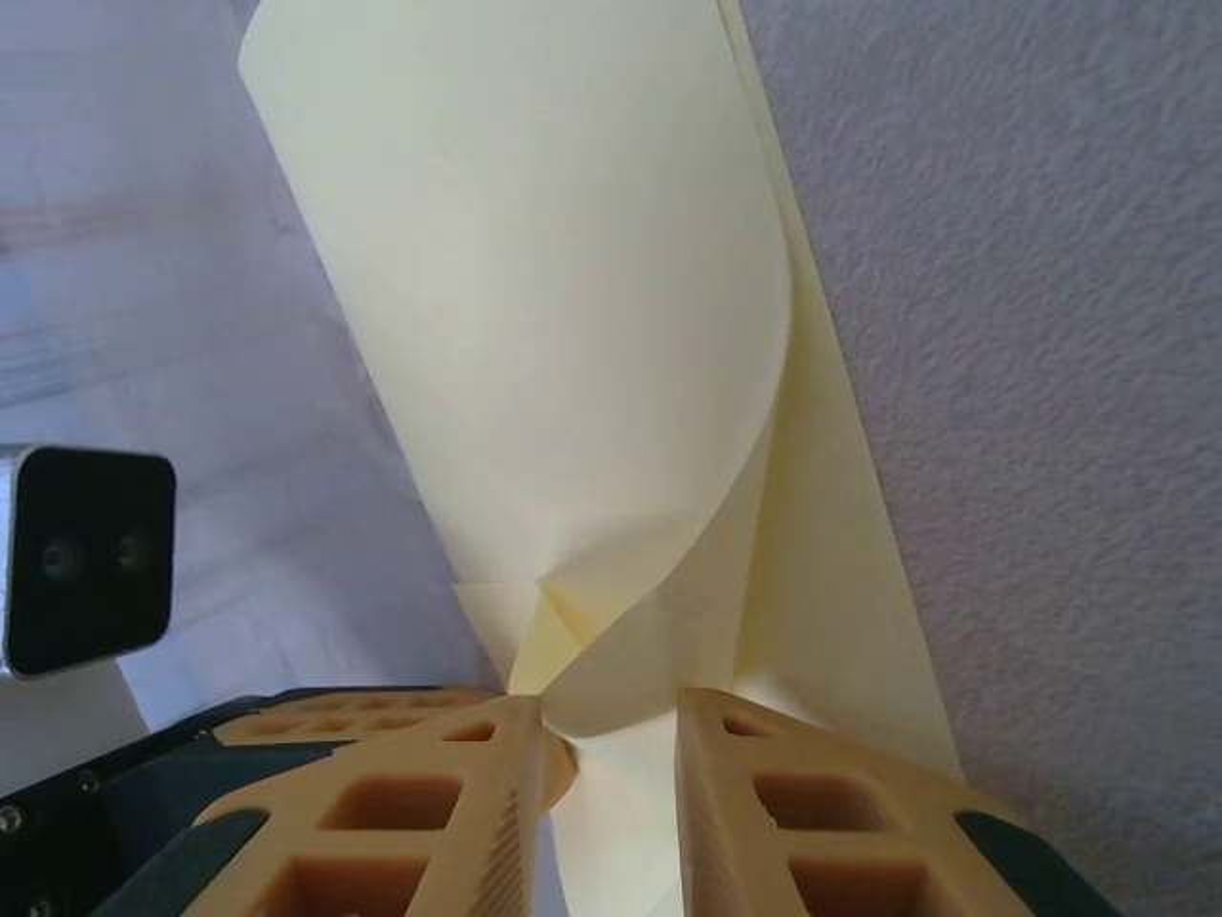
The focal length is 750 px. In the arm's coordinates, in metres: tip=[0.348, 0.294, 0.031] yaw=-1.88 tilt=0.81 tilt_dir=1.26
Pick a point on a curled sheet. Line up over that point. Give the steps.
Curled sheet: pixel (545, 209)
Going straight down, the gripper lands at: (650, 697)
Offset right in the image ≈ -0.028 m
Offset up in the image ≈ 0.057 m
Image right, in the arm's axes = (cos(yaw), sin(yaw)) = (cos(-1.88), sin(-1.88)) = (-0.304, -0.953)
Image up, in the arm's axes = (-sin(yaw), cos(yaw)) = (0.953, -0.304)
Move = offset right · image right + offset up · image up = -0.028 · (-0.304, -0.953) + 0.057 · (0.953, -0.304) = (0.063, 0.009) m
Target = tip + move = (0.348, 0.294) + (0.063, 0.009) = (0.411, 0.303) m
Distance to move = √(0.063² + 0.009²) = 0.064 m
Lined up before moving (within 0.02 m)? 0.064 ≥ 0.02, so no
